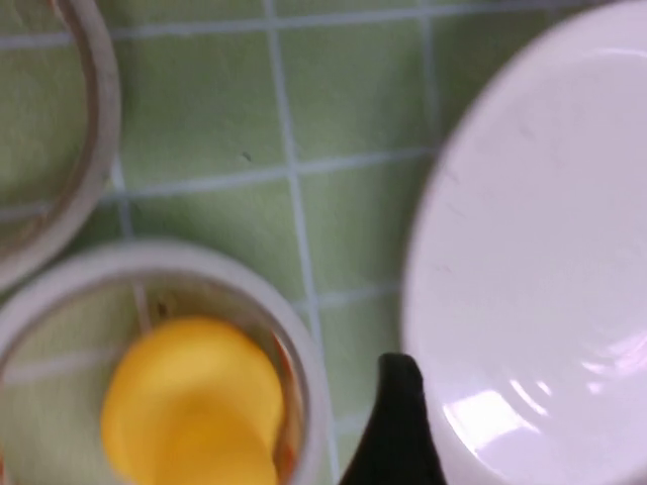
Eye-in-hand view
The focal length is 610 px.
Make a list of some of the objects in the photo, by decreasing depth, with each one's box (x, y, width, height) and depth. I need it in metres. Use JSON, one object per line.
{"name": "white plate", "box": [402, 2, 245, 483], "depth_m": 0.214}
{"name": "yellow rubber duck", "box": [101, 317, 183, 168], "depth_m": 0.153}
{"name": "tape roll", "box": [0, 0, 121, 292], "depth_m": 0.151}
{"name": "tape roll", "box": [0, 240, 332, 245], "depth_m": 0.151}

